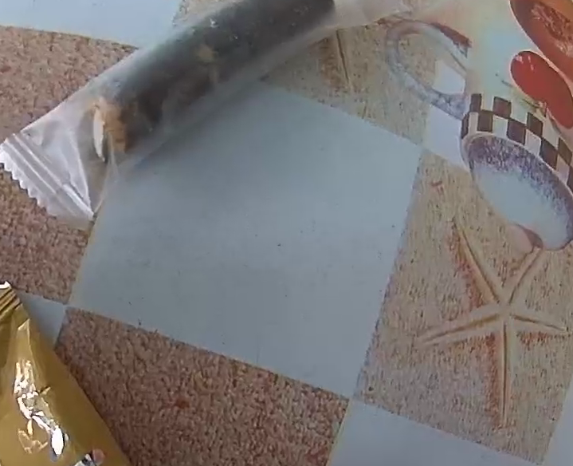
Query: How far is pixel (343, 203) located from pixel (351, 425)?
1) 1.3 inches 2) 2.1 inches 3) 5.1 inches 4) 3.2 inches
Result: 2)
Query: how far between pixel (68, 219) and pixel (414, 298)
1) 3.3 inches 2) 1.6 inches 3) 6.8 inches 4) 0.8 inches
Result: 1)
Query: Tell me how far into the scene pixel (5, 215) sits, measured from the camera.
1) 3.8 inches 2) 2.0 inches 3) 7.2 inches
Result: 1)
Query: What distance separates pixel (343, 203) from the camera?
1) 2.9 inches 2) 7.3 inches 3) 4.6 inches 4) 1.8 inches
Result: 3)
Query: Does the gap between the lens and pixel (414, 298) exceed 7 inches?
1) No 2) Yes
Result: 1)
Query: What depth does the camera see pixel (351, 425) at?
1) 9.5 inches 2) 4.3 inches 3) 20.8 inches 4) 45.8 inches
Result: 2)
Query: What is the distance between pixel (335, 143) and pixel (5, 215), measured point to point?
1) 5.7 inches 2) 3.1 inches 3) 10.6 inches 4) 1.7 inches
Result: 2)
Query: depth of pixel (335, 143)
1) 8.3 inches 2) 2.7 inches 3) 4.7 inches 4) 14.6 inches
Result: 3)
